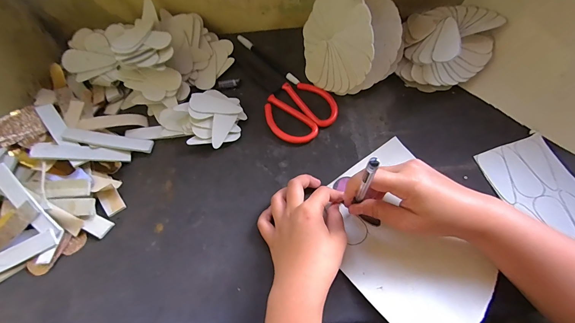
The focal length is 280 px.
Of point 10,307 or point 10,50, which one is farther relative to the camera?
point 10,50

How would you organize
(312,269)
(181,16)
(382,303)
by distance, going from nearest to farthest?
(312,269), (382,303), (181,16)

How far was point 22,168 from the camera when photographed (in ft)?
1.168

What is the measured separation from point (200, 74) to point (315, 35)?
18.5 centimetres

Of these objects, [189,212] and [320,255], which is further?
[189,212]

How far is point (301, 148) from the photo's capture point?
15.21 inches

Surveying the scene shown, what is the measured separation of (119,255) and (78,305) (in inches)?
2.29

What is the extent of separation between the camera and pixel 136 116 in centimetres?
40.9

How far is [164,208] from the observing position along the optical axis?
0.350 m

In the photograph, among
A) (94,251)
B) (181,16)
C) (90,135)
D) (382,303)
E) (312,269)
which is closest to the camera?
(312,269)

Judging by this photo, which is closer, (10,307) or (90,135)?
(10,307)

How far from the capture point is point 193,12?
0.461 meters

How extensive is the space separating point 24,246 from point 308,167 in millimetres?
342

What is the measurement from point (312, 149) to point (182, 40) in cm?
26.3

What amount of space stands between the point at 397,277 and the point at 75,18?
0.602 m

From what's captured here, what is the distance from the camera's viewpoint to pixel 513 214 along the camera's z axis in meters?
0.267

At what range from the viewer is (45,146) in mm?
352

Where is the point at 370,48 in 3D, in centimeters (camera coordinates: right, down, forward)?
(9.9, -13.5, 33.8)

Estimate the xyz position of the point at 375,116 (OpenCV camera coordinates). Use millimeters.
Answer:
(125, -64, 405)

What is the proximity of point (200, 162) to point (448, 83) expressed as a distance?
36.1cm

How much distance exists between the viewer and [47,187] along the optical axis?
0.343 meters

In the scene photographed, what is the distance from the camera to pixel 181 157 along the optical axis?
386 mm

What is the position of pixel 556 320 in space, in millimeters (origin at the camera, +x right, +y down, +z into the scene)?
(249, 148, 262)
